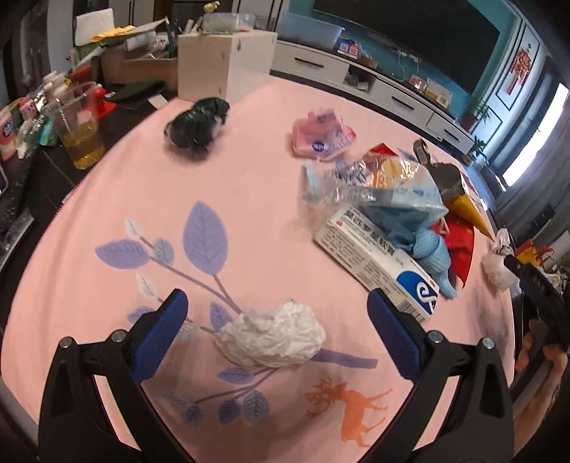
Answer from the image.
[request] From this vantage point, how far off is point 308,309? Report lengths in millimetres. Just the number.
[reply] 127
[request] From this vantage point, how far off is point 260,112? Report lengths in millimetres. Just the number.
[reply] 307
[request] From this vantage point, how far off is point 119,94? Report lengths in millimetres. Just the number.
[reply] 279
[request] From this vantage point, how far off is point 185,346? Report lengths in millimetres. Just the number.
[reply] 125
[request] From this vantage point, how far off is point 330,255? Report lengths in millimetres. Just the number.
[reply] 189
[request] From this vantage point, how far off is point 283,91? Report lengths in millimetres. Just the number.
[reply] 379
